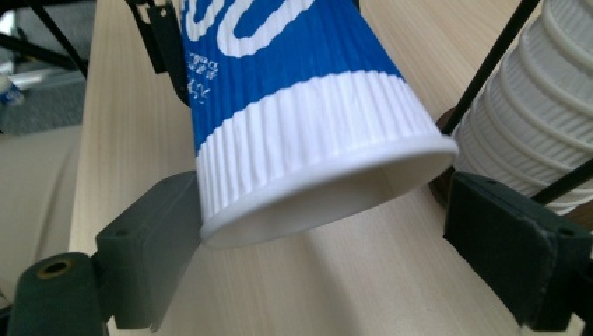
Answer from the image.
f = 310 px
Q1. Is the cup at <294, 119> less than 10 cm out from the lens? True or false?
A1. True

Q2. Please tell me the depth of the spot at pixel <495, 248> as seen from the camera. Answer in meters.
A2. It's about 0.075 m away.

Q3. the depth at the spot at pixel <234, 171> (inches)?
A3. About 2.7 in.

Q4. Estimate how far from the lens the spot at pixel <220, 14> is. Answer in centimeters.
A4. Approximately 8.4 cm.

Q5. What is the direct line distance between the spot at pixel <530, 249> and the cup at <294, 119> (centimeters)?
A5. Around 5.8 cm, point to point.

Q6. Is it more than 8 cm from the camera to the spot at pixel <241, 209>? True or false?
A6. False

